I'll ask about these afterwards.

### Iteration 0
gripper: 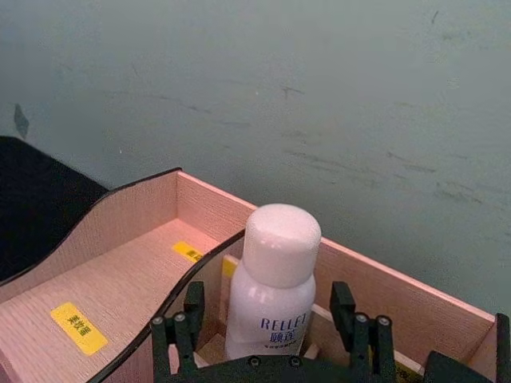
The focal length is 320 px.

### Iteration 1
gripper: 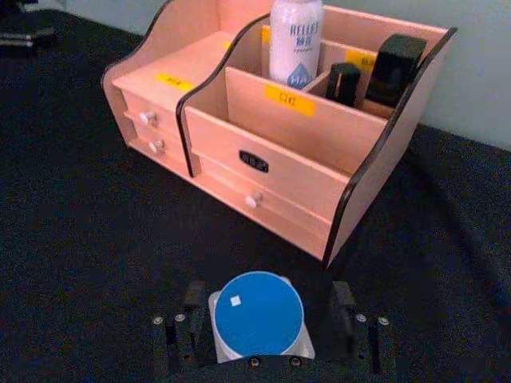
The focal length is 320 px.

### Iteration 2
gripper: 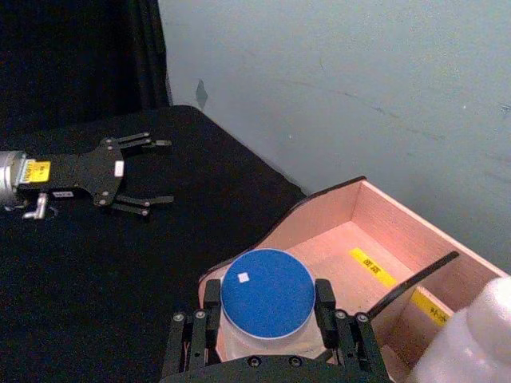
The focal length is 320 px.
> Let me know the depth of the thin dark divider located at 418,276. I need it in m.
0.229
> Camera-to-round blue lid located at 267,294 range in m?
0.151
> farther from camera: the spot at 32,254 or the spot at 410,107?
spot at 32,254
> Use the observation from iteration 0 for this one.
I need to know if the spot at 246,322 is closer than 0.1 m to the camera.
No.
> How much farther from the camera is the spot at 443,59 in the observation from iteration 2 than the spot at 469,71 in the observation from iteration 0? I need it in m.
0.073
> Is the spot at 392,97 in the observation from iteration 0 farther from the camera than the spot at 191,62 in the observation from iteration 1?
No.
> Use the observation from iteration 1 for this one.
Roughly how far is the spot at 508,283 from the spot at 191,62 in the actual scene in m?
0.365
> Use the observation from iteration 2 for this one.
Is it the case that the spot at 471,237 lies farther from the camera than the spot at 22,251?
No.
